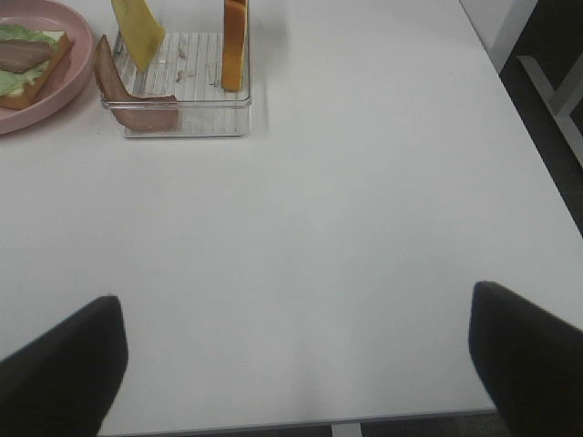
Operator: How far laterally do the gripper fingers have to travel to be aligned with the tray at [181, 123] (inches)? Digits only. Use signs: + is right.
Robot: -3.9
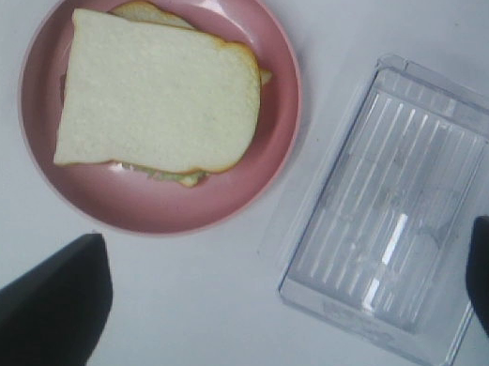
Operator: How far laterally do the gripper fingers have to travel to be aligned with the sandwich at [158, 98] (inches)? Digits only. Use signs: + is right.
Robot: -3.2
